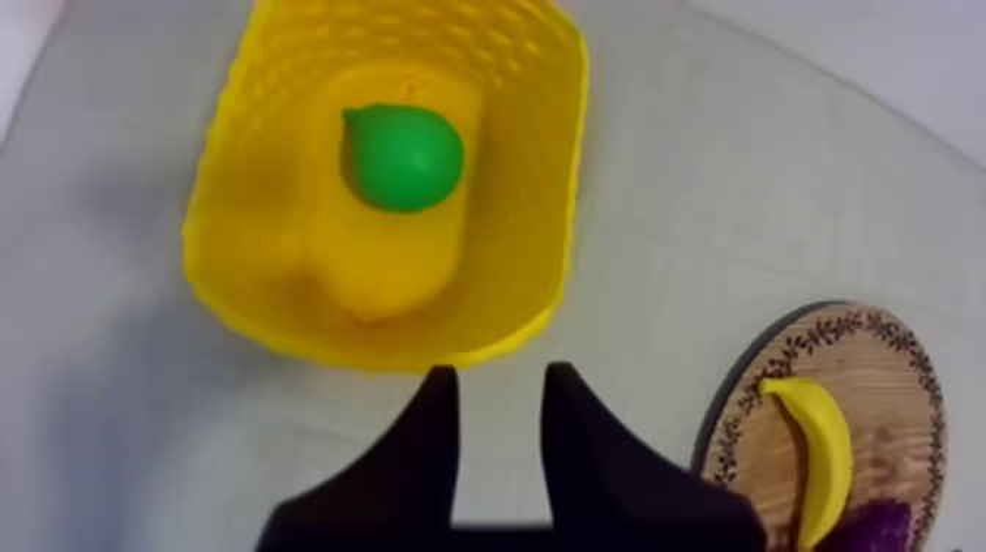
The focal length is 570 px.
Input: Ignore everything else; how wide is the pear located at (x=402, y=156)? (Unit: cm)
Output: approximately 7.3 cm
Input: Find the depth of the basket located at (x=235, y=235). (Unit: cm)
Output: approximately 29.1 cm
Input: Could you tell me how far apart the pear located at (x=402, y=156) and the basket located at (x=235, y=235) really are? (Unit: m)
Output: approximately 0.115 m
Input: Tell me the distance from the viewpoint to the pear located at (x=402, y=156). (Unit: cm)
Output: approximately 34.6 cm
